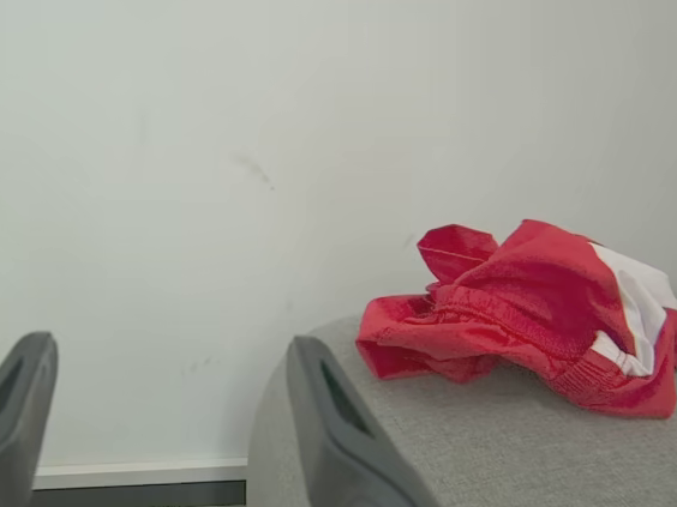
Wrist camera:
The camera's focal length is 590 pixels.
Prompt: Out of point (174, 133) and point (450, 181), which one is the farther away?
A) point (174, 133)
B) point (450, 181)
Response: B) point (450, 181)

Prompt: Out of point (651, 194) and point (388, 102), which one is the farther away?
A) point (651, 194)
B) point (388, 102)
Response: A) point (651, 194)

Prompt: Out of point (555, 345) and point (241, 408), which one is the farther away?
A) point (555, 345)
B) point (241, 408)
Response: B) point (241, 408)

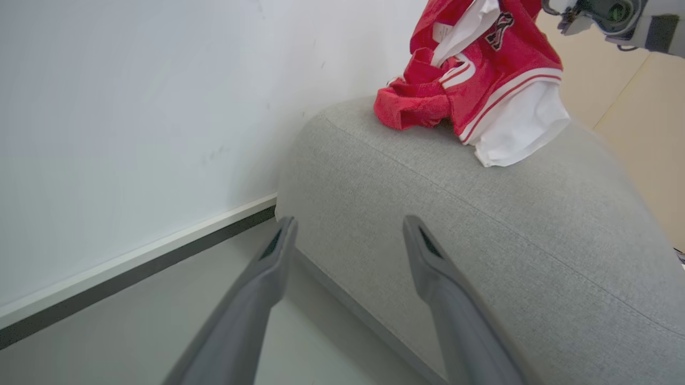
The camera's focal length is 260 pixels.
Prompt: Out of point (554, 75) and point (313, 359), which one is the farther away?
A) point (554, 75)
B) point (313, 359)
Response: B) point (313, 359)

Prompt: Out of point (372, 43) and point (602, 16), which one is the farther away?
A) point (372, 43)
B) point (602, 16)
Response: A) point (372, 43)

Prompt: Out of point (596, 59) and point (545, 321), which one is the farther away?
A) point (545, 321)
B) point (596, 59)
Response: B) point (596, 59)

